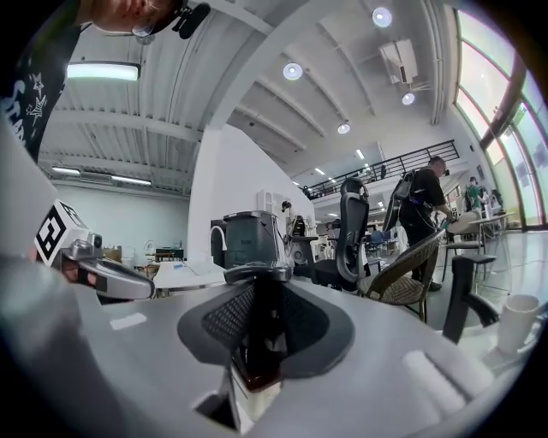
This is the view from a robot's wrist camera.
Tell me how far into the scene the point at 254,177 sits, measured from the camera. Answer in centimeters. 307.8 centimeters
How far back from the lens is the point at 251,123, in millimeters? 5015 millimeters
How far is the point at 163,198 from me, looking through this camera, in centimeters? 369.1 centimeters
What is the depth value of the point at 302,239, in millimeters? 975 millimeters
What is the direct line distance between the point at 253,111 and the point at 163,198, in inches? 188.9 inches
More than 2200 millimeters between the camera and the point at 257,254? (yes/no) no
